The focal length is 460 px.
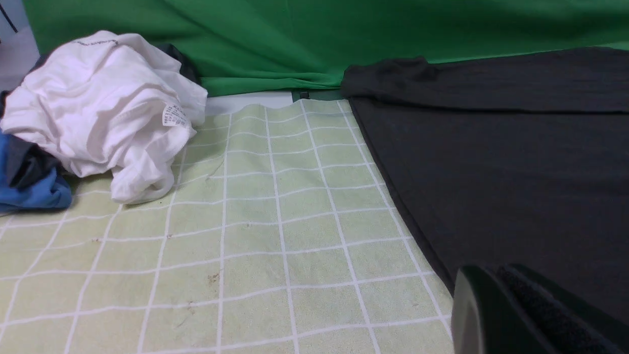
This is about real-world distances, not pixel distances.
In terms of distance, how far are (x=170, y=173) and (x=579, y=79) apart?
0.52m

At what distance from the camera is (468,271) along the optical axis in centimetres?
10.9

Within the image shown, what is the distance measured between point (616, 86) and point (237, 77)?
0.49 m

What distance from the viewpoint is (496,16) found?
0.62m

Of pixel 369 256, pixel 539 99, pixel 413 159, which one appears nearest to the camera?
pixel 369 256

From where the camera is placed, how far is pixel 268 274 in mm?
331

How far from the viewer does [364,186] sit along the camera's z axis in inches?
16.67

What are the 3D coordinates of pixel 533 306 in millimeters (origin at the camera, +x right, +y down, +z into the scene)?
(46, 27, 95)

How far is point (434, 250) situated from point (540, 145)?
0.21 meters

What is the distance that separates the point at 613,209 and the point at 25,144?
502 mm

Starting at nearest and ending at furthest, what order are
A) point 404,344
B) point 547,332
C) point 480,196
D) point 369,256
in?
point 547,332 → point 404,344 → point 369,256 → point 480,196

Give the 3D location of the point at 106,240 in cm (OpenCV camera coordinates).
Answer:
(-16.8, 5.2, 37.0)

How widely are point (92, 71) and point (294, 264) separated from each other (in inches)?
11.64

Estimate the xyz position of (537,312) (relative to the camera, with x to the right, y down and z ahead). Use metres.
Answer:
(0.046, 0.028, 0.094)

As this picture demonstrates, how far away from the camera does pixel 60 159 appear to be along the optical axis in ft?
1.41

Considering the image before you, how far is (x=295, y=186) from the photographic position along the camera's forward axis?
0.43m

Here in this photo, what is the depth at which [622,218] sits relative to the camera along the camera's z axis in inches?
14.29

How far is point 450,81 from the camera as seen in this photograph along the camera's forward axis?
0.61 meters

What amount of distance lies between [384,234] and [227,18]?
0.37 metres

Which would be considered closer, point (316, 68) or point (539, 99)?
point (539, 99)

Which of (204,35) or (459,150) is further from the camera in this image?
(204,35)

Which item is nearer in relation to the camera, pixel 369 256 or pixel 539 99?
pixel 369 256

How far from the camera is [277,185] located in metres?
0.43
